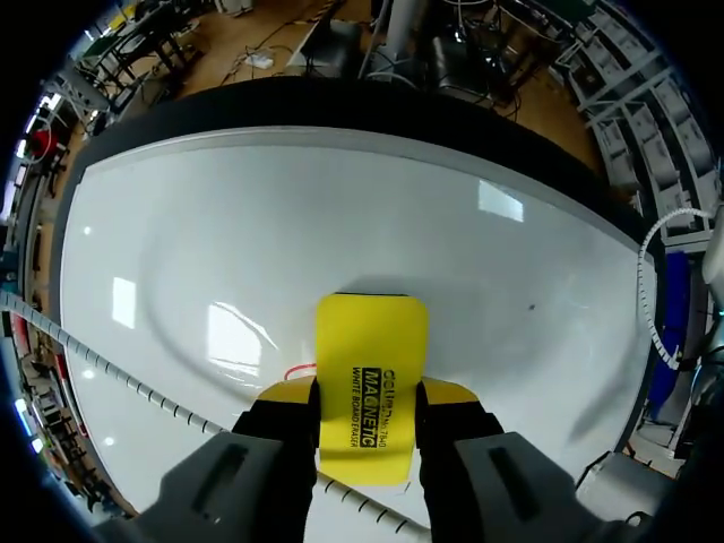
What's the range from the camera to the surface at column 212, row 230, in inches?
Approx. 4.8 inches.

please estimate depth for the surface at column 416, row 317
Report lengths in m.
Approx. 0.098 meters.

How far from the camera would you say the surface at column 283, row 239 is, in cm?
Approx. 12.6 centimeters.

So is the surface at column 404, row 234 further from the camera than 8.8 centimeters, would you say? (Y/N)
Y.

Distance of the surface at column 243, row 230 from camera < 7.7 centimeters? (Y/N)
N.

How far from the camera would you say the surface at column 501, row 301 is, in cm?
Approx. 13.4 centimeters.

